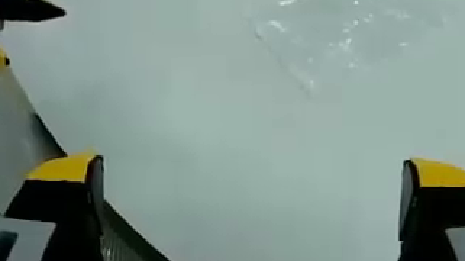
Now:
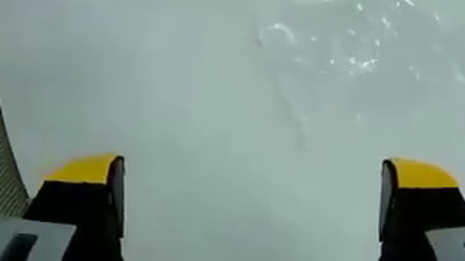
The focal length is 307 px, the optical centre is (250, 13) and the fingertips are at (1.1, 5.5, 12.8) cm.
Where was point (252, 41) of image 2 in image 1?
[253, 37]
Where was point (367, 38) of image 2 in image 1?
[347, 19]
